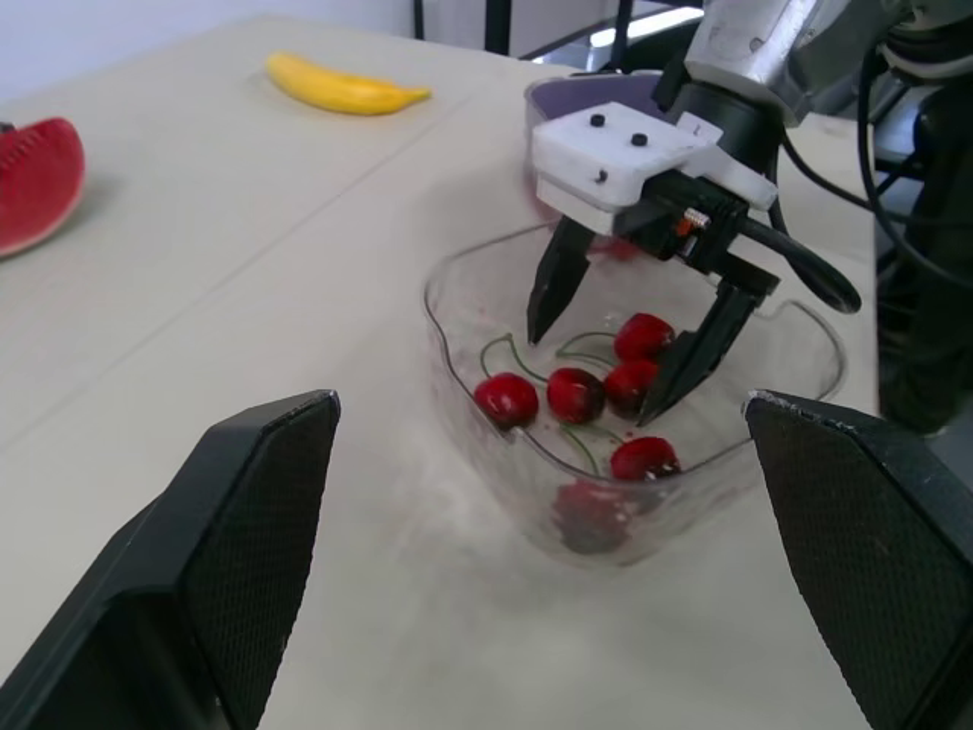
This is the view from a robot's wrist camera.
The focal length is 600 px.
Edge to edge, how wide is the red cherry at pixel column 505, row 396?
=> 1.2 inches
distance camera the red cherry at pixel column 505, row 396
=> 11.6 inches
